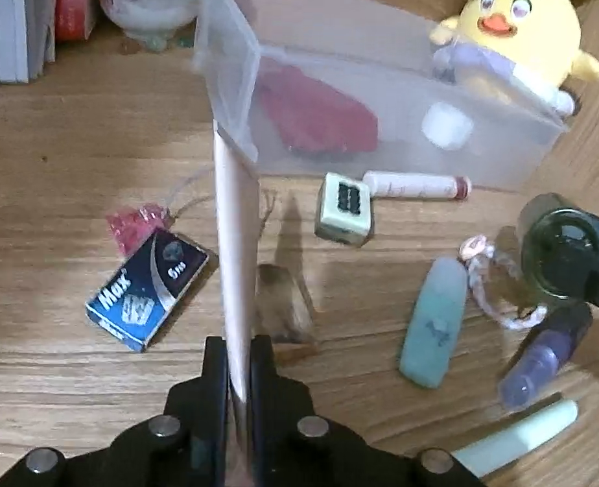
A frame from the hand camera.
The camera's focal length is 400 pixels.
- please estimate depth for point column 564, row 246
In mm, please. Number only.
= 134
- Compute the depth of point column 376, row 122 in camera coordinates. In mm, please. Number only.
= 204
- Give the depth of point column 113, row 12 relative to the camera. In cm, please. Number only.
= 26.1
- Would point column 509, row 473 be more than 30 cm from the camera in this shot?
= No
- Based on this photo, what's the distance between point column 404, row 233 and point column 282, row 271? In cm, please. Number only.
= 8.9
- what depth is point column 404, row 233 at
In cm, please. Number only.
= 22.2
